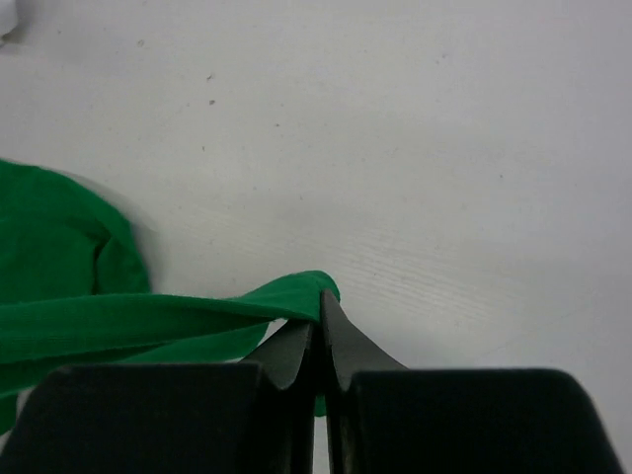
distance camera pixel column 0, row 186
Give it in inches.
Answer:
14.9 in
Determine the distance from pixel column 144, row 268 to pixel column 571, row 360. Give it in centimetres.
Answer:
36.7 cm
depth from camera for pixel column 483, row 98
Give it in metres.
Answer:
0.345 m
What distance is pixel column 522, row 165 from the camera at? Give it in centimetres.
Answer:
33.0 cm
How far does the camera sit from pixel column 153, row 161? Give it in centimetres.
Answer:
37.4 cm
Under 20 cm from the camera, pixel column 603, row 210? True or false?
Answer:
false
